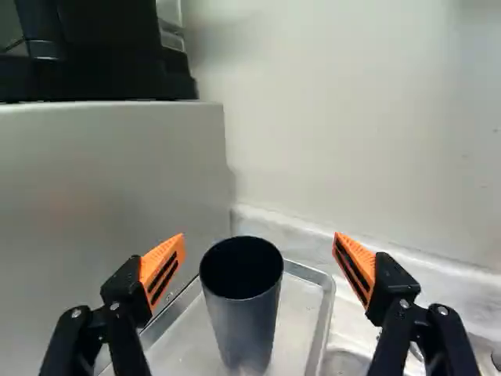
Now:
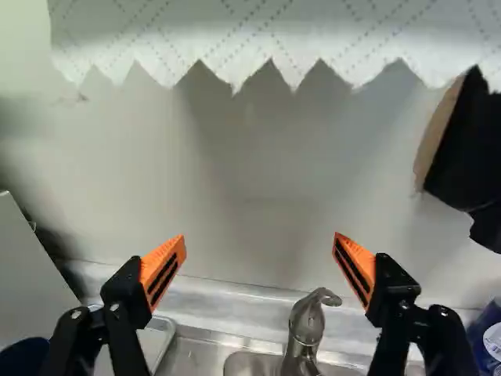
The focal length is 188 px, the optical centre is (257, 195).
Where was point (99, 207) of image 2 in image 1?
[278, 140]
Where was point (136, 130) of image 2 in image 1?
[372, 40]
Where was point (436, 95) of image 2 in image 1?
out of view
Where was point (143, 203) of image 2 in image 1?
[336, 134]
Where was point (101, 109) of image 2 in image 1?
[337, 19]
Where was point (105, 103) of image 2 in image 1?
[345, 12]
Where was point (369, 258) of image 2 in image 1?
moved
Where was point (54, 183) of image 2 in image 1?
[242, 114]
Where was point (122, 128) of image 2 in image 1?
[354, 40]
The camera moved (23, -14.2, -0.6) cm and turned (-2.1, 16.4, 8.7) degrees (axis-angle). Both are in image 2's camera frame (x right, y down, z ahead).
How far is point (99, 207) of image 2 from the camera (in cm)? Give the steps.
Same point in image 1: (278, 140)
Lens distortion: small
Corrected for the turn = (278, 140) rotated by (2.1, -16.4, -8.7) degrees = (214, 133)
Parallax in x = 214 − 99 = 115 px
Pixels from centre = 214 − 257 = -43 px
Depth = (focal length × move right − pixels from centre × move ahead) / parallax = (188 × 23 − (-43) × (-0.6)) / 115 = (4324 − 25.8) / 115 = 4298.2 / 115 = 37.4 cm
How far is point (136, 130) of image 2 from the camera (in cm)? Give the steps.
Same point in image 1: (372, 40)
Lens distortion: small
Corrected for the turn = (372, 40) rotated by (2.1, -16.4, -8.7) degrees = (288, 34)
Parallax in x = 288 − 136 = 152 px
Pixels from centre = 288 − 257 = 31 px
Depth = (focal length × move right − pixels from centre × move ahead) / parallax = (188 × 23 − 31 × (-0.6)) / 152 = (4324 − (-18.6)) / 152 = 4342.6 / 152 = 28.6 cm
